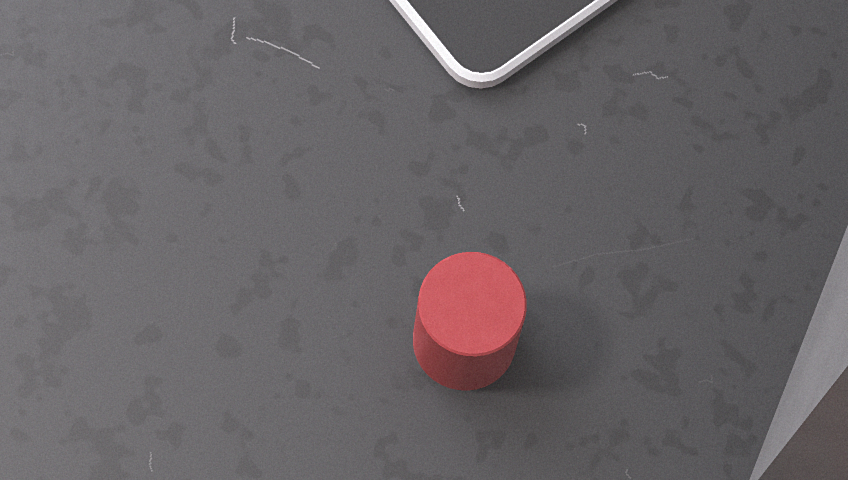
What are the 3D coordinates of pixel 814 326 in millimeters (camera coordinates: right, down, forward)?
(103, 23, 673)

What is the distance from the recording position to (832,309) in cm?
63.9

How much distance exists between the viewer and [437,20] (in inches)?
27.79

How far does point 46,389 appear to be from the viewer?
678 mm

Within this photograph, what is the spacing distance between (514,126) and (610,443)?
92 mm

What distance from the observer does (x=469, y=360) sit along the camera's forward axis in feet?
2.142

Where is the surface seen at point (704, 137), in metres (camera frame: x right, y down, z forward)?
(0.077, -0.028, 0.708)

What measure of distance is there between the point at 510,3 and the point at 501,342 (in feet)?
0.356

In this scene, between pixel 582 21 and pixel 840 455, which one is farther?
pixel 582 21

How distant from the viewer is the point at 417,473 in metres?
0.675

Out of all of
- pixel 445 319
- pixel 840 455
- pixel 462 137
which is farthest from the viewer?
pixel 462 137

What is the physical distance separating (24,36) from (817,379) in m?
0.246

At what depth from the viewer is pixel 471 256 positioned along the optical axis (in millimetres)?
656

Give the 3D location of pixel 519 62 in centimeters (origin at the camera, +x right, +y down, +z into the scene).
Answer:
(2.6, -4.9, 70.5)

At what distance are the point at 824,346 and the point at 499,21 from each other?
0.474ft

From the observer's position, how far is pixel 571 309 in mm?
691

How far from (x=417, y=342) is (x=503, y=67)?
8.4 cm

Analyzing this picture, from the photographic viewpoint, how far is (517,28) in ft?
2.317

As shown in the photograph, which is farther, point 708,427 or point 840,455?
point 708,427

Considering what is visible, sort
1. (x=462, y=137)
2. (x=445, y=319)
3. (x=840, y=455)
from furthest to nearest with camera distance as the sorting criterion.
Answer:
(x=462, y=137) → (x=445, y=319) → (x=840, y=455)

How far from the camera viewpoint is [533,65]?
71.2 centimetres

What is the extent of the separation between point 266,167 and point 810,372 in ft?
0.537
